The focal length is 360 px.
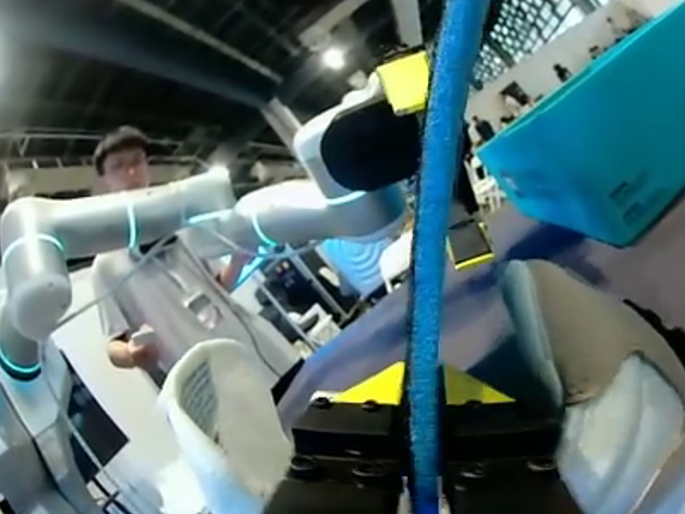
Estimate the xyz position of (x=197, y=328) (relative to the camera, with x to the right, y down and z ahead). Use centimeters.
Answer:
(-41.1, 19.8, 94.1)

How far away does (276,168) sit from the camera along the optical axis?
7800 millimetres

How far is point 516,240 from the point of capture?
0.488 m

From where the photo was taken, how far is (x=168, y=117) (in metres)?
5.694

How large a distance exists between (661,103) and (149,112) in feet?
21.868

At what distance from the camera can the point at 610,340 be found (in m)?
0.073

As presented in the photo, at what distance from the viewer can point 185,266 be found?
3.337 feet

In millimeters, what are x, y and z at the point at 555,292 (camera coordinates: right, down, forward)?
(59, 11, 87)

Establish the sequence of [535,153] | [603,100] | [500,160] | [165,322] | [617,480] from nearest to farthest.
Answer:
1. [617,480]
2. [603,100]
3. [535,153]
4. [500,160]
5. [165,322]

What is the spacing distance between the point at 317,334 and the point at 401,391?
3.909m

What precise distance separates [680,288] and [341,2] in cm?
710.6

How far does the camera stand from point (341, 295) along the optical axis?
5224 millimetres

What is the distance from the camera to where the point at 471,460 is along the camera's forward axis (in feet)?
0.230

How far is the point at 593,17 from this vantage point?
4.417 m

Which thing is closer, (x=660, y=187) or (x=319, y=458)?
(x=319, y=458)

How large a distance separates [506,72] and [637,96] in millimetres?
7635

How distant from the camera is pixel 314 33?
19.252 feet

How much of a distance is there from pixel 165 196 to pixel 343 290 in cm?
443.9

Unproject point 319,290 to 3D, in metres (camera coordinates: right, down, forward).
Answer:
(-0.338, 0.475, 5.157)

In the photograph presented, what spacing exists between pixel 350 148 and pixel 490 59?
7.979 m

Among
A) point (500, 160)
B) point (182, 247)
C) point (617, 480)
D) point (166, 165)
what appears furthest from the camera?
point (166, 165)

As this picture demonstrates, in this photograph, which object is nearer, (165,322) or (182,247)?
(165,322)

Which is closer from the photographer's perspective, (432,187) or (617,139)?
(432,187)
